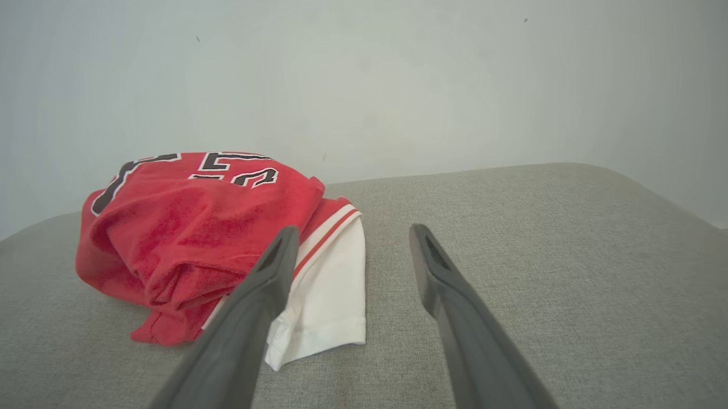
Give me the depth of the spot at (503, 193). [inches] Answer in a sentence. From where the picture was taken, the spot at (503, 193) is about 13.7 in away.
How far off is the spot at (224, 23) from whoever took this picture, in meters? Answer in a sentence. The z-distance from the camera to the spot at (224, 23) is 0.479 m.
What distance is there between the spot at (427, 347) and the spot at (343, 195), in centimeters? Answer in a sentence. The real-world distance between the spot at (427, 347) and the spot at (343, 195) is approximately 25.9 cm.
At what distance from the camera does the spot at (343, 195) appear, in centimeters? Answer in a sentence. Measured from the camera, the spot at (343, 195) is 40.0 cm away.
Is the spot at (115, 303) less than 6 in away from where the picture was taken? no
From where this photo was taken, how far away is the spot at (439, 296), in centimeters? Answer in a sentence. Along the camera's viewing axis, the spot at (439, 296) is 8.1 cm out.
